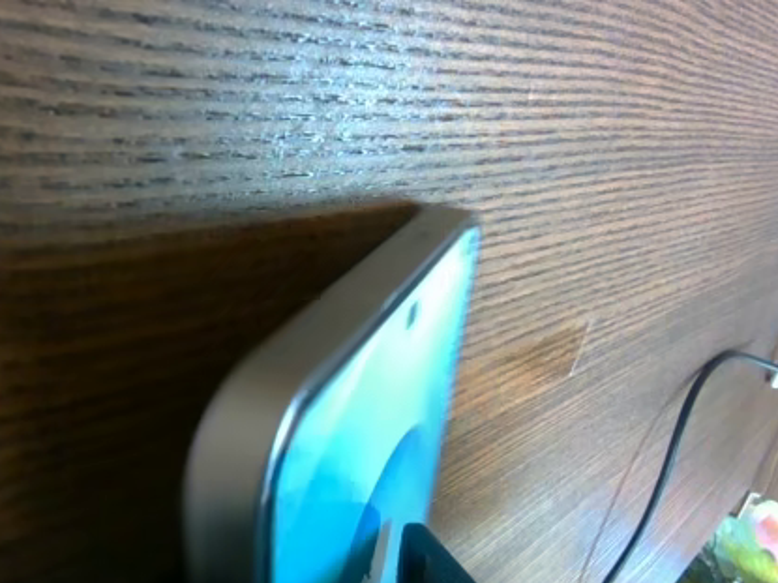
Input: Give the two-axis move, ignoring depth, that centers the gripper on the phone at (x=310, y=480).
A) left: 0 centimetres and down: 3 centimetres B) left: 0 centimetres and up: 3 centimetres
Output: B
